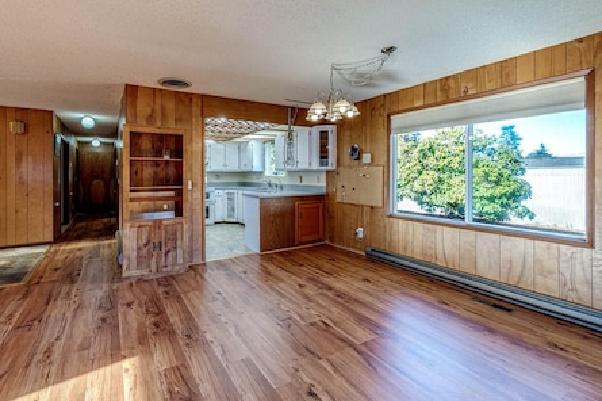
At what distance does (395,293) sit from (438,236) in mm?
1029

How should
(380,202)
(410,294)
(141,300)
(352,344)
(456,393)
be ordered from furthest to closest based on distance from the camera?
(380,202), (410,294), (141,300), (352,344), (456,393)

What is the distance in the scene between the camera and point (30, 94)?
3.36 m

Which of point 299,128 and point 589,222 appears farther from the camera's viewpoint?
point 299,128

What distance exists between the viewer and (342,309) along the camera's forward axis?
2955mm

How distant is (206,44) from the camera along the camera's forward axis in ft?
7.46

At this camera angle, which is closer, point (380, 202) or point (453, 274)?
point (453, 274)

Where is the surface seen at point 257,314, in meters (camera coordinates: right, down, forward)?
(-0.45, 1.02, 2.73)

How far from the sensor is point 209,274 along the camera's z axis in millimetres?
3665

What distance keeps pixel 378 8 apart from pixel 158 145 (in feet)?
10.2

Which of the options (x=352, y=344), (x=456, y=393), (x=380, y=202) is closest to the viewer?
(x=456, y=393)

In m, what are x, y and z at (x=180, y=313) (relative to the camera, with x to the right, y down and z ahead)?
(-1.16, 1.03, 2.62)

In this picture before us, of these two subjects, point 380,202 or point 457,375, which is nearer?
point 457,375

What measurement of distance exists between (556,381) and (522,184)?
185 centimetres

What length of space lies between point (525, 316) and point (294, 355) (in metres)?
2.24

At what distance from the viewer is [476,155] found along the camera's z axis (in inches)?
146

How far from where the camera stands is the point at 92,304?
8.69 ft

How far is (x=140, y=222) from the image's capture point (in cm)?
332

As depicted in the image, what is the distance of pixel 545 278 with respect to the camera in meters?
3.23

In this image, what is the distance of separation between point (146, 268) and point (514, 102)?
4527mm

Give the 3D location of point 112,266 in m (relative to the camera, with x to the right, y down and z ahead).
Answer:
(-2.68, 0.91, 3.72)

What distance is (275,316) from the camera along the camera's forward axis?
2.73 m

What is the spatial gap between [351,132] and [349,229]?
5.32 ft
